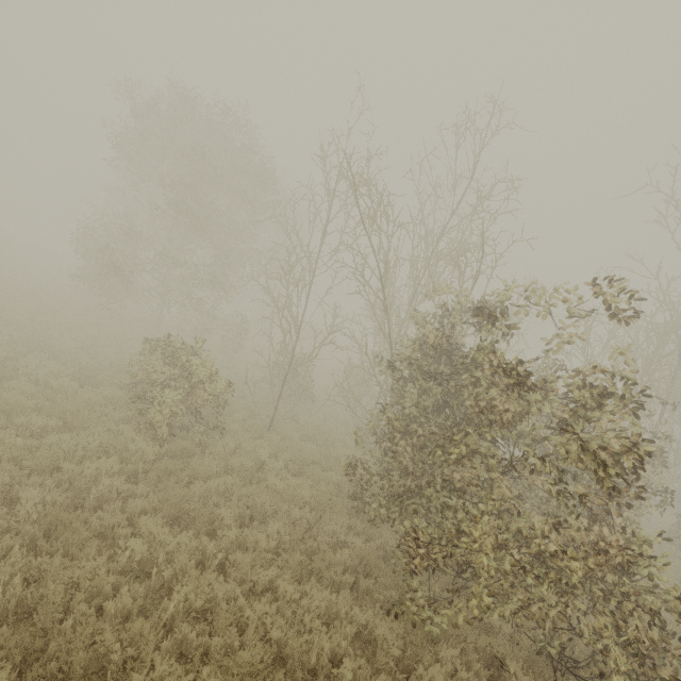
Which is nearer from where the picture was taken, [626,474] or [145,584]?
[626,474]

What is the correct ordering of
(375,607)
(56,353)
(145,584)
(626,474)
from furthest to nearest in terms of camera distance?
(56,353) → (375,607) → (145,584) → (626,474)

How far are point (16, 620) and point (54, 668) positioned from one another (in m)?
1.23

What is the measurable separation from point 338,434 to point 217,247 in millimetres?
13429

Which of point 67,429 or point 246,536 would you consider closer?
point 246,536

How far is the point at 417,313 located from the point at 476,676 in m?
6.68

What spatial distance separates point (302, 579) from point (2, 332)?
14.6 metres

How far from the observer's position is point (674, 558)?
13641 mm

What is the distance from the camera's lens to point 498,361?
16.2 ft

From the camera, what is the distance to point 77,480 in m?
6.19

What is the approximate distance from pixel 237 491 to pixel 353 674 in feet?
13.8

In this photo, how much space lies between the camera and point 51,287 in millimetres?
23516

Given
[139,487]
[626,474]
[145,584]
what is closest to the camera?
[626,474]

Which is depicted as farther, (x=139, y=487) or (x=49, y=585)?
(x=139, y=487)

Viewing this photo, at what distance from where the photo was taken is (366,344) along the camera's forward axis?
9.62 metres

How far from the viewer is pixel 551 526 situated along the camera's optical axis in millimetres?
5121

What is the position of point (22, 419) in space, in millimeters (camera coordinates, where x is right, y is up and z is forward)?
(-7175, -1791, 7691)

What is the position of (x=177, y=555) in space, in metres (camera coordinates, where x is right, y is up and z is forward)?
(-2.68, -3.54, 5.59)

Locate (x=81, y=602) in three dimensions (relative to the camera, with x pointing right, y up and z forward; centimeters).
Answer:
(-334, -338, 439)

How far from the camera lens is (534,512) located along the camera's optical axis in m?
5.18

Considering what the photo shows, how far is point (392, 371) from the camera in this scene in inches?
319

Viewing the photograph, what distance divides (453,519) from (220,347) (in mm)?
20889
